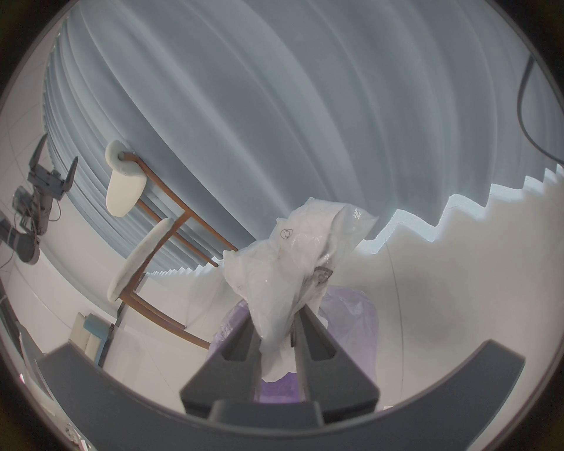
Operator: How much distance separates the camera from the spot at x=330, y=158 (centimetres)? A rough figure will do. Tell me briefly.
Robot: Its depth is about 31 cm.
Operator: How far is the spot at x=204, y=299 from where the picture was taken (centimetres)? A rough figure will do. Tell me briefly.
Robot: Around 75 cm.
Operator: What is the distance between the camera and the spot at x=202, y=306 (centimetres)? A rough figure will do. Tell me briefly.
Robot: Somewhere near 72 cm.
Operator: I need to know: is the spot at x=177, y=329 over 30 cm from the camera? (yes/no)
Robot: Yes
Operator: Can you tell how far the spot at x=379, y=278 is from the camera (centimetres)? A rough figure will do. Tell me briefly.
Robot: 37 cm.
Operator: please estimate depth for the spot at x=164, y=107
Answer in centimetres. A rough figure will do. Tell me briefly.
Robot: It's roughly 29 cm from the lens.
Operator: From where this photo was taken, how far away is the spot at x=224, y=150 (centimetres)? A rough figure will do. Tell me briefly.
Robot: 41 cm from the camera.
Operator: distance the spot at x=204, y=299 and the spot at x=202, y=306
Answer in centimetres. A rough figure will do. Tell me briefly.
Robot: Looks like 4 cm.
